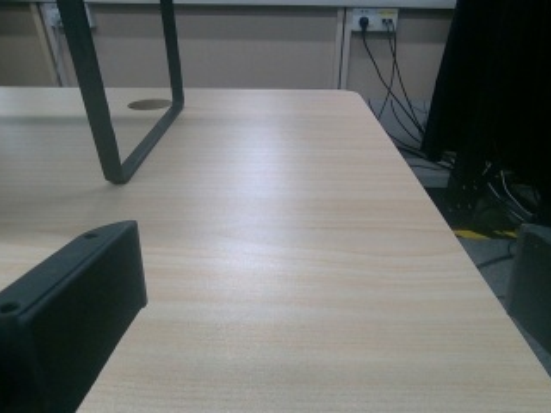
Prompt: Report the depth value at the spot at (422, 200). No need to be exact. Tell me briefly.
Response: 22cm.

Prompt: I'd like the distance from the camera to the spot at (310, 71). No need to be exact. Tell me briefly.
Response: The spot at (310, 71) sits about 153cm away.

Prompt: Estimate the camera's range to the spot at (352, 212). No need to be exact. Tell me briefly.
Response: Maybe 21cm.

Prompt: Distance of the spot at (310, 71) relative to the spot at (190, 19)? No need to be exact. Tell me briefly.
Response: I get 51cm.

